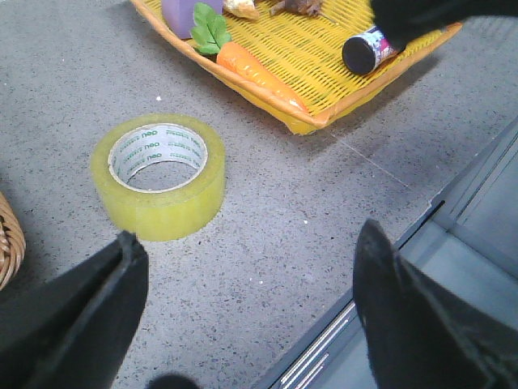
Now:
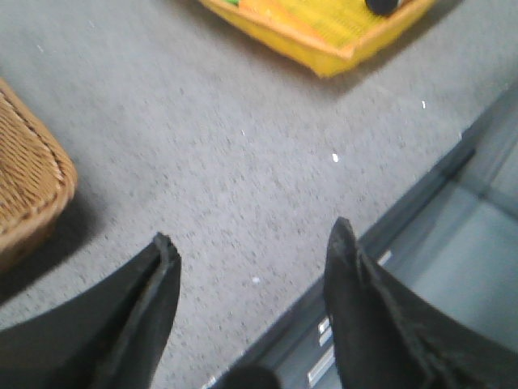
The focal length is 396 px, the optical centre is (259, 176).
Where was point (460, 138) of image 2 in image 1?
[429, 206]
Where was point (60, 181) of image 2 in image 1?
[5, 252]
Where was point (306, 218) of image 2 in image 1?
[272, 289]
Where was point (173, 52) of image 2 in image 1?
[146, 97]
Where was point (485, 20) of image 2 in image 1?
[456, 84]
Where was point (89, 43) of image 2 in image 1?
[59, 81]
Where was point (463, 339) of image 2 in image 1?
on the gripper
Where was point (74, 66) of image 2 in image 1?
[40, 105]
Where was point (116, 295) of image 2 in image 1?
on the gripper
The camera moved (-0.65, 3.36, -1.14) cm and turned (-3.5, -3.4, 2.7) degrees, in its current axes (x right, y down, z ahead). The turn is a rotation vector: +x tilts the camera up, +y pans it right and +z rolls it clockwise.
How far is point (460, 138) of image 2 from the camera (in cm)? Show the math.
Match in image 1: (429, 206)
Lens distortion: small
With the camera's turn undone = (429, 206) rotated by (3.5, 3.4, -2.7) degrees = (458, 173)
Parallax in y = 173 - 138 = 35 px
Pixels from centre = 173 - 176 = -3 px
Depth = (focal length · move down - pixels from centre · move ahead) / parallax = (396 · 3.36 - (-3) · (-1.14)) / 35 = (1330.56 - 3.42) / 35 = 1327.14 / 35 = 37.9 cm
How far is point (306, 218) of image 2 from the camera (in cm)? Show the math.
Match in image 1: (272, 289)
Lens distortion: small
With the camera's turn undone = (272, 289) rotated by (3.5, 3.4, -2.7) degrees = (300, 262)
Parallax in y = 262 - 218 = 44 px
Pixels from centre = 262 - 176 = 86 px
Depth = (focal length · move down - pixels from centre · move ahead) / parallax = (396 · 3.36 - 86 · (-1.14)) / 44 = (1330.56 - (-98.04)) / 44 = 1428.6 / 44 = 32.5 cm
